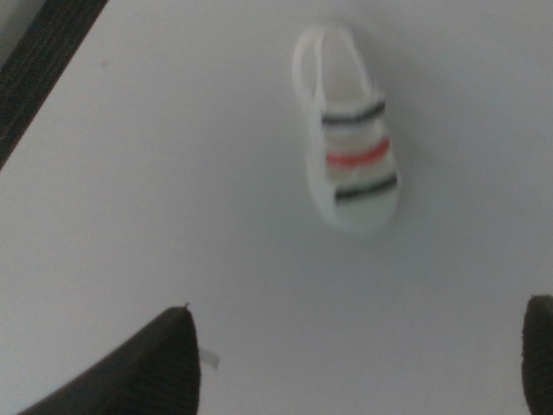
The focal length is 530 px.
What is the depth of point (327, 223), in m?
0.348
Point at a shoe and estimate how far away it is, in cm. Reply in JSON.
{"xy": [347, 131], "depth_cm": 33.7}
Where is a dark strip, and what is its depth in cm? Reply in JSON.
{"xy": [26, 72], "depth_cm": 32.5}
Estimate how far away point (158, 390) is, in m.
0.095
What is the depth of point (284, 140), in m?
0.343
